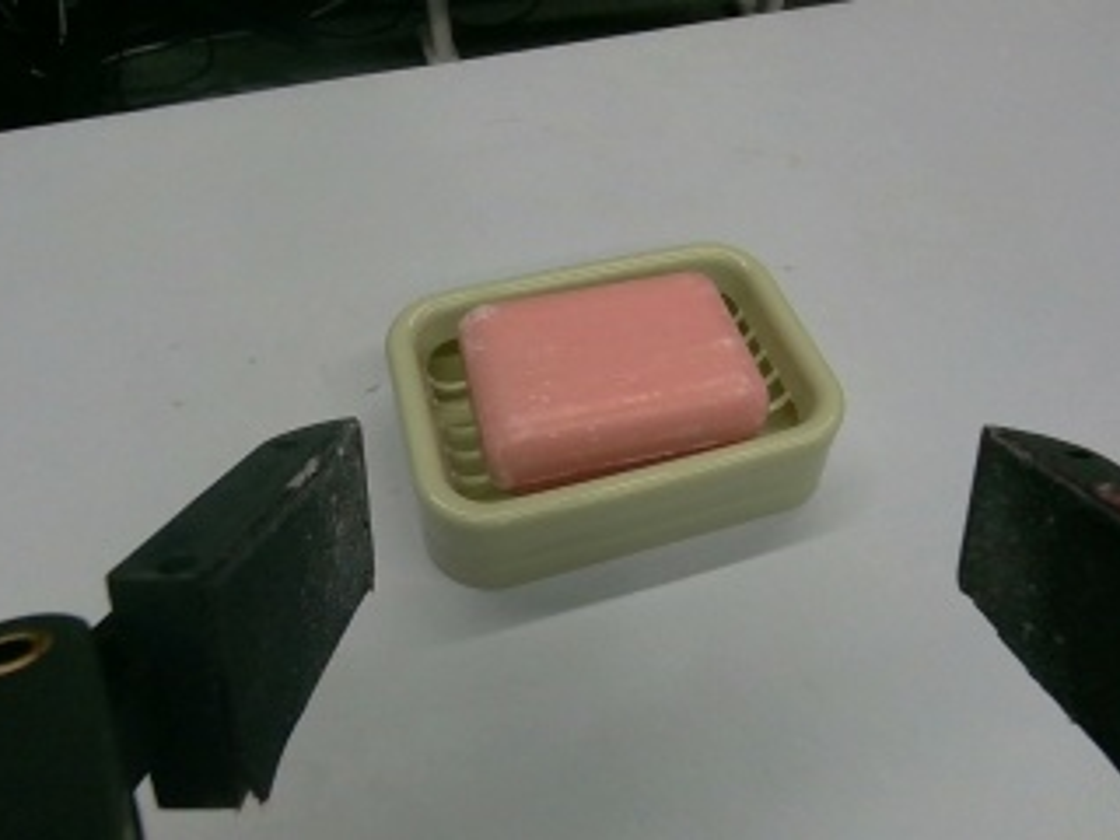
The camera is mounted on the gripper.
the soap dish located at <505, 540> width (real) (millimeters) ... 119
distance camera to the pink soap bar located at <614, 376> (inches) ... 7.8
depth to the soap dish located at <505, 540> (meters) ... 0.194
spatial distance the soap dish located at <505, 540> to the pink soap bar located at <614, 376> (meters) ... 0.051
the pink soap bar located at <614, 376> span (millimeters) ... 74
